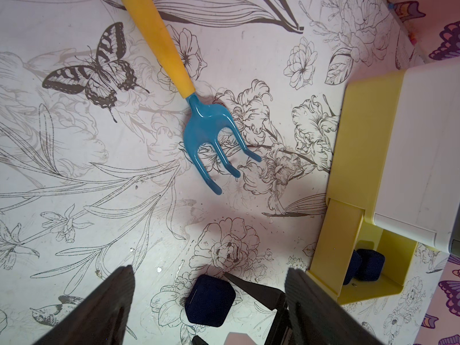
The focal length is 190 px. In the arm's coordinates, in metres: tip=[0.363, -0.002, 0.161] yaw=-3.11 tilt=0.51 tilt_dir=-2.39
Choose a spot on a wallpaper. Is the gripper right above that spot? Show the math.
Wallpaper: at (77, 193)
Where the gripper would land: (163, 196)
Error right in the image ≈ -0.088 m
Error up in the image ≈ 0.012 m
Image right, in the arm's axes = (cos(yaw), sin(yaw)) = (cos(-3.11), sin(-3.11)) = (-1.000, -0.032)
Image up, in the arm's axes = (-sin(yaw), cos(yaw)) = (0.032, -1.000)
Move = error right · image right + error up · image up = -0.088 · (-1.000, -0.032) + 0.012 · (0.032, -1.000) = (0.088, -0.009) m
Goal = tip + move = (0.363, -0.002) + (0.088, -0.009) = (0.451, -0.011) m
Length of the move = √(0.088² + (-0.009)²) = 0.088 m
Lined up (within 0.02 m)? 0.088 ≥ 0.02, so no
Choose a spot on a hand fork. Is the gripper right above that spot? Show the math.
Hand fork: at (211, 119)
Where the gripper would land: (163, 196)
Error right in the image ≈ 0.059 m
Error up in the image ≈ 0.086 m
Image right, in the arm's axes = (cos(yaw), sin(yaw)) = (cos(-3.11), sin(-3.11)) = (-1.000, -0.032)
Image up, in the arm's axes = (-sin(yaw), cos(yaw)) = (0.032, -1.000)
Move = error right · image right + error up · image up = 0.059 · (-1.000, -0.032) + 0.086 · (0.032, -1.000) = (-0.056, -0.088) m
Goal = tip + move = (0.363, -0.002) + (-0.056, -0.088) = (0.307, -0.090) m
Length of the move = √((-0.056)² + (-0.088)²) = 0.104 m
Lined up (within 0.02 m)? 0.104 ≥ 0.02, so no
